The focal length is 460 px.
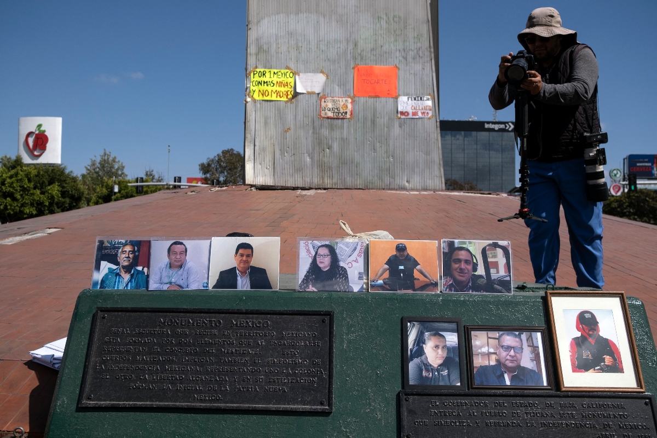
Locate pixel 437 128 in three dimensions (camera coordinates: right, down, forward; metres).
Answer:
(2.94, -2.45, 12.33)

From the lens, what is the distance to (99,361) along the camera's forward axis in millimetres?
2191

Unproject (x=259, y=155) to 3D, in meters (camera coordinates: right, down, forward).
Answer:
(-1.87, -1.73, 12.40)

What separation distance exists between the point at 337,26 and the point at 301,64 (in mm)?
1459

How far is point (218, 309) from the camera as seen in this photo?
224 centimetres

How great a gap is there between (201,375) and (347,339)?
708 millimetres

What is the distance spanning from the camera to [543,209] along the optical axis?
2.80 m

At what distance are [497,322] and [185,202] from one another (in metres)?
8.72

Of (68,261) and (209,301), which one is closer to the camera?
(209,301)

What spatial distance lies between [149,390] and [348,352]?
3.11 feet

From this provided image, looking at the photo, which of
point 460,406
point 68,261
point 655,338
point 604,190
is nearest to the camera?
point 460,406

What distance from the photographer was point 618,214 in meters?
26.7

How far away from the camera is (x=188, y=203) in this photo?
9.73 meters

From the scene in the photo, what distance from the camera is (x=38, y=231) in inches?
286

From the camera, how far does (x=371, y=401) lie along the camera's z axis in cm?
204

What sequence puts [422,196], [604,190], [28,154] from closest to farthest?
[604,190]
[422,196]
[28,154]

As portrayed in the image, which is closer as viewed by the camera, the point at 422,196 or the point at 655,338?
the point at 655,338

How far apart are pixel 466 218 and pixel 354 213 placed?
6.45 feet

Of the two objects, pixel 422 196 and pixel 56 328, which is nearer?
pixel 56 328

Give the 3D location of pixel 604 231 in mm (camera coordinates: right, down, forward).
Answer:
(4731, 220, 7809)

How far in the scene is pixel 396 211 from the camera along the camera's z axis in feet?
28.1

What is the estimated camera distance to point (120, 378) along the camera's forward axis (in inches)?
84.7

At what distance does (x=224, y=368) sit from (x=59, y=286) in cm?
322
